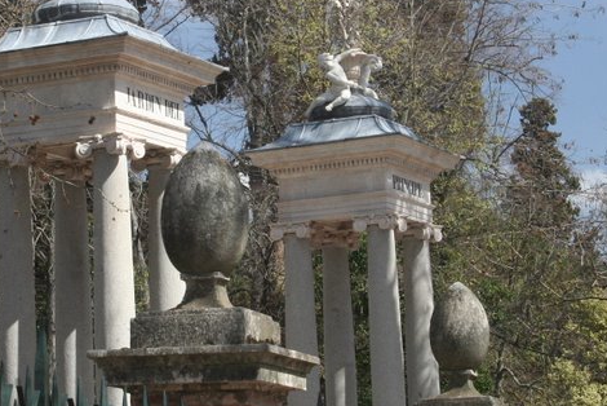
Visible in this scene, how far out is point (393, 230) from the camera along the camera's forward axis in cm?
2268

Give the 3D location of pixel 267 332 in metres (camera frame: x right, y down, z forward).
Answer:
(-0.17, 0.60, 7.68)

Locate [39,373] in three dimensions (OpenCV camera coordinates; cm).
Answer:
(-102, 66, 640)

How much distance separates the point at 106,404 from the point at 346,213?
15841mm

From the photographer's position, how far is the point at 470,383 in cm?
1221

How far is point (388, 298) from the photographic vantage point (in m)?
22.6

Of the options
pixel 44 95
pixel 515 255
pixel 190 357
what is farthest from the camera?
pixel 515 255

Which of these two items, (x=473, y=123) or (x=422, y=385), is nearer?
(x=422, y=385)

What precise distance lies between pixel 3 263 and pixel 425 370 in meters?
6.48

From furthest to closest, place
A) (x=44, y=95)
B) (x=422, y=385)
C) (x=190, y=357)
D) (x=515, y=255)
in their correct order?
(x=515, y=255) > (x=422, y=385) > (x=44, y=95) > (x=190, y=357)

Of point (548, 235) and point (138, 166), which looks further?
point (548, 235)

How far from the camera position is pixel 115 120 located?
19267 mm

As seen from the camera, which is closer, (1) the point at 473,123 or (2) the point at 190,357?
(2) the point at 190,357

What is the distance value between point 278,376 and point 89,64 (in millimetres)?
12094

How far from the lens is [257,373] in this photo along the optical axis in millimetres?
7387

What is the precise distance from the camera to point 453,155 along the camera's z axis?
77.4ft

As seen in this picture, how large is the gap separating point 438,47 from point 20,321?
51.6 feet

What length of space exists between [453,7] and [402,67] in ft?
10.1

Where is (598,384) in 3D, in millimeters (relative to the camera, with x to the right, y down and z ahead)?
(5933, 3644, 33678)

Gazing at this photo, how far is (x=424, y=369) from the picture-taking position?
23354 mm

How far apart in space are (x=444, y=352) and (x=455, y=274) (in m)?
18.9

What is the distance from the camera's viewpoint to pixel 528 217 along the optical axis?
1285 inches

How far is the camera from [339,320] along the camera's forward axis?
23.4 meters
